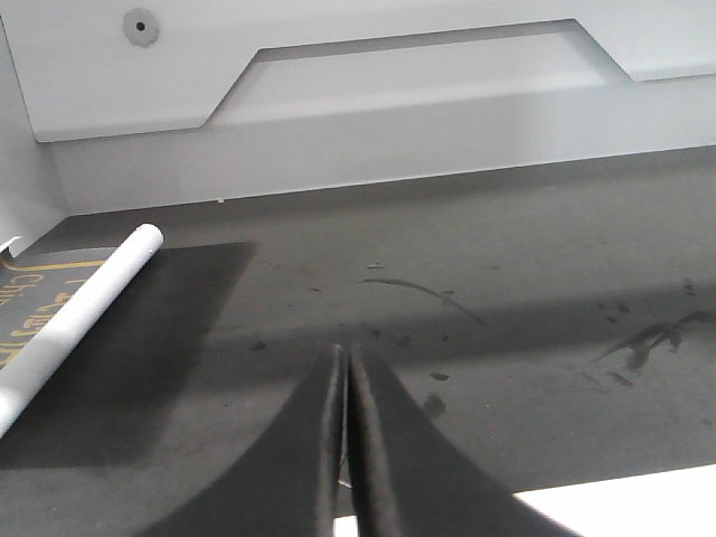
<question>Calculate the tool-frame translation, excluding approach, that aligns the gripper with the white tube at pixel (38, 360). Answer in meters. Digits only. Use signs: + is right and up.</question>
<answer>-0.238, -0.177</answer>
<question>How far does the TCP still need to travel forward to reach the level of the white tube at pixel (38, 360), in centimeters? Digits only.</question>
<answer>28.0</answer>
